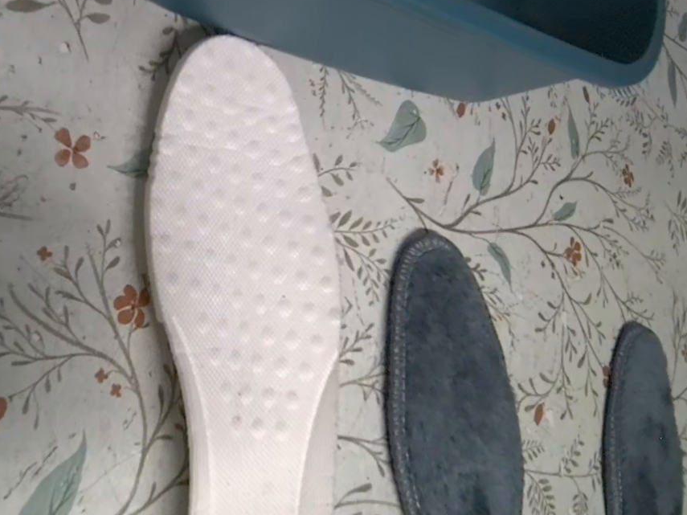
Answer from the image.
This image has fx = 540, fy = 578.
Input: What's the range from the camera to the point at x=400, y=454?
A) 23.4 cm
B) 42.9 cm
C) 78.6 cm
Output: A
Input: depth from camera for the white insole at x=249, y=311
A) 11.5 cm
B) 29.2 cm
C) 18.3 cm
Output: C
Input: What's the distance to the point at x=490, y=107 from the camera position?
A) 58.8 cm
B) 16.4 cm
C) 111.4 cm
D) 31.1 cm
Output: D
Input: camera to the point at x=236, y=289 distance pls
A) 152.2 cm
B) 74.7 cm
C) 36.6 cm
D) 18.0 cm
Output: D
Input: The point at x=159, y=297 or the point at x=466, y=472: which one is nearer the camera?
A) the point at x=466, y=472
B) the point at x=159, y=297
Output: B
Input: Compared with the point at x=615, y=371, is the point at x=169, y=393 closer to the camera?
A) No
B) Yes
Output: B
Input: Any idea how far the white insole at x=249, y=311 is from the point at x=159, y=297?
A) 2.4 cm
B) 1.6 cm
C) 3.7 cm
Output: C
